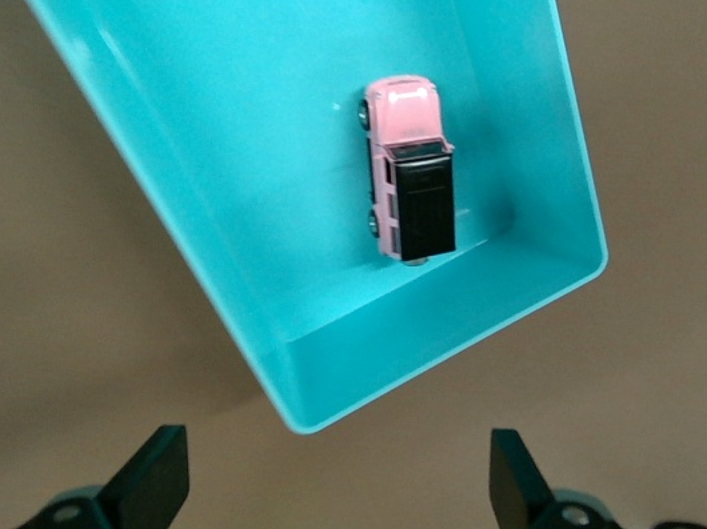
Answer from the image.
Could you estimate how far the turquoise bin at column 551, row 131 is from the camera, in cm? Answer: approx. 32.5 centimeters
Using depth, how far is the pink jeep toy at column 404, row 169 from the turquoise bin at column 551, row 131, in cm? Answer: approx. 9.8 centimeters
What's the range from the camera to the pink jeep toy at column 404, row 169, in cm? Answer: approx. 33.8 centimeters
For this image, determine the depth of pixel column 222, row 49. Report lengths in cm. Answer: approx. 33.1 centimeters
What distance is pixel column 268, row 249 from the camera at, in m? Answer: approx. 0.383 meters
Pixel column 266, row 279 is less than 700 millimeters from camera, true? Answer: yep
